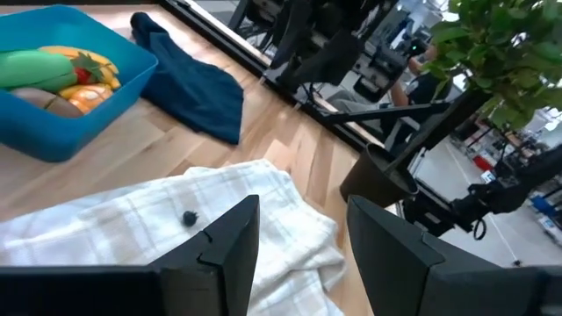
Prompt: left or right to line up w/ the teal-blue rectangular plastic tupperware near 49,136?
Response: left

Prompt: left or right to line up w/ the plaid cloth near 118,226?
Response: left

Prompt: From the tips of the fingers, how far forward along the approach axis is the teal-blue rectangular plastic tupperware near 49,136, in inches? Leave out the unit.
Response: 5.4

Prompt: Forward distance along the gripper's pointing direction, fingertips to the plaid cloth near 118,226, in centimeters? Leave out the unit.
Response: 10.7

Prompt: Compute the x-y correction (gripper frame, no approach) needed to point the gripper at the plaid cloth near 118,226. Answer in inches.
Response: left by 5.9, then down by 3.1

